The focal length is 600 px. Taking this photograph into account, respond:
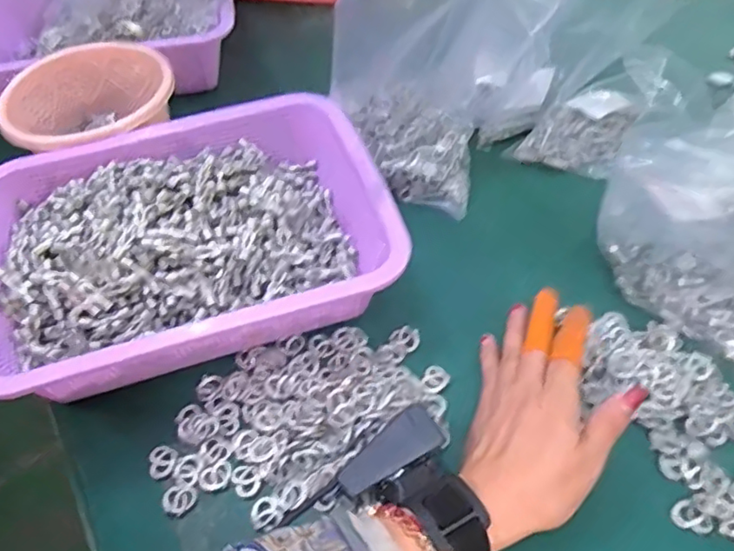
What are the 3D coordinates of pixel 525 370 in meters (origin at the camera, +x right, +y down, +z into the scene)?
(0.103, 0.062, 0.396)

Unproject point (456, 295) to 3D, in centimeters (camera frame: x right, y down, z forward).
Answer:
(7.2, 1.6, 49.3)

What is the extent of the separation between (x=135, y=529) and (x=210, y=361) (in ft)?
0.404

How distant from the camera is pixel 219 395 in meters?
0.426

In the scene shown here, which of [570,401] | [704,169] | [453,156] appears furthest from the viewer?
[453,156]

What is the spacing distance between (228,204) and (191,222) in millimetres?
31

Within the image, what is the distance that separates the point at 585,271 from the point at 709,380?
123 mm

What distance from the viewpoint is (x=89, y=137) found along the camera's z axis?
0.474m

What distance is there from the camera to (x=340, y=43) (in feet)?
1.671

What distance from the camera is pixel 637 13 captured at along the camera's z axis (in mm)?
516

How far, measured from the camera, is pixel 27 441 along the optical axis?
3.630ft

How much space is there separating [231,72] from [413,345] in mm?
444

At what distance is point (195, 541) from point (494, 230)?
34.5cm

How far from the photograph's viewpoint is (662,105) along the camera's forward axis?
503 mm

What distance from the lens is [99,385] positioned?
1.337 ft

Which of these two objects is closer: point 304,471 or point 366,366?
point 304,471

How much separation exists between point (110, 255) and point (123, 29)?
296 mm

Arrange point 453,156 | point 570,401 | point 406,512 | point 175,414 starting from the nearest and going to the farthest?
1. point 406,512
2. point 570,401
3. point 175,414
4. point 453,156

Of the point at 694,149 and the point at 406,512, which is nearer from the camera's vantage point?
the point at 406,512

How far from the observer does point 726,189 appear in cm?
47.1

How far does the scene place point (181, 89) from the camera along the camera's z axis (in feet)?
2.073

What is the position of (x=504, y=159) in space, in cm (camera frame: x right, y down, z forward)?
(13.1, -11.1, 58.4)
